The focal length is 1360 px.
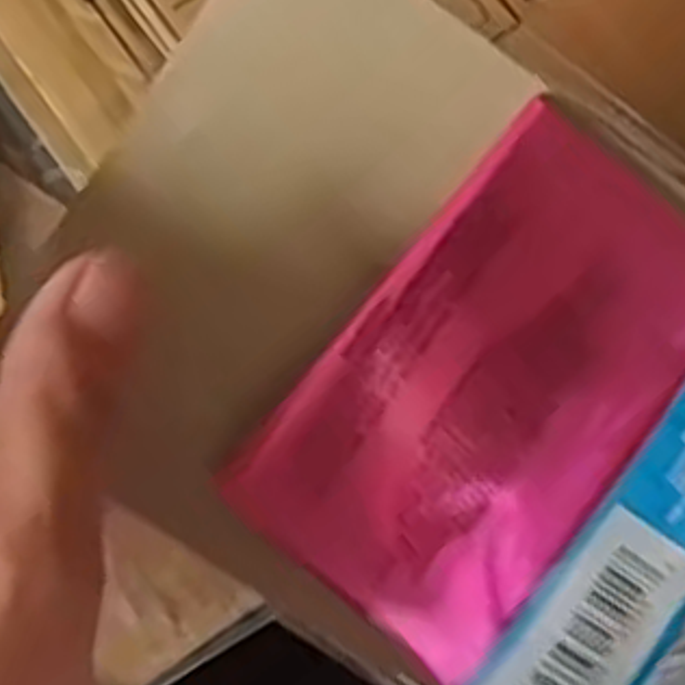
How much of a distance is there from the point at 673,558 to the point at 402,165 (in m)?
0.095

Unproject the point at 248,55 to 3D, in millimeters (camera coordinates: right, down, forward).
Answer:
(-17, -53, 250)

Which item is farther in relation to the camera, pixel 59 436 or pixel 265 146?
pixel 265 146

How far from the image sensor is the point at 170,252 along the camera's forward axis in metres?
0.250

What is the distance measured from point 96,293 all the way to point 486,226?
0.250 feet

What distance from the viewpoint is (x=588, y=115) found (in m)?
0.260

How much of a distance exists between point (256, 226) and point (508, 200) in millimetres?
48

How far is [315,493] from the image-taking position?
264mm

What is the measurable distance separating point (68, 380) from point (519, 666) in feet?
0.363

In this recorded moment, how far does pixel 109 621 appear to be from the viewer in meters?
0.295

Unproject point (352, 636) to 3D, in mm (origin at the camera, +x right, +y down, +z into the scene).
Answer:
(2, 58, 269)

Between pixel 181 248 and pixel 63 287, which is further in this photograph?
pixel 181 248

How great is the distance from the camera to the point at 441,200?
0.256 metres

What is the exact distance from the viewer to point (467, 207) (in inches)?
10.08

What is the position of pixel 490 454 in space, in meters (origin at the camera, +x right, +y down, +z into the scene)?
(0.029, 0.022, 0.262)

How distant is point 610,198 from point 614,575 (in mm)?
74

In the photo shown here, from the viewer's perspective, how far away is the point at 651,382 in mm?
265

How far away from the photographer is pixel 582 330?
262 mm

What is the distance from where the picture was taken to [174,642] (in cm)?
29.5

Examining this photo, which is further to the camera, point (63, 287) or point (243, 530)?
point (243, 530)

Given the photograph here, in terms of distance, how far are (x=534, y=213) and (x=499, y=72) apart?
2.7 centimetres
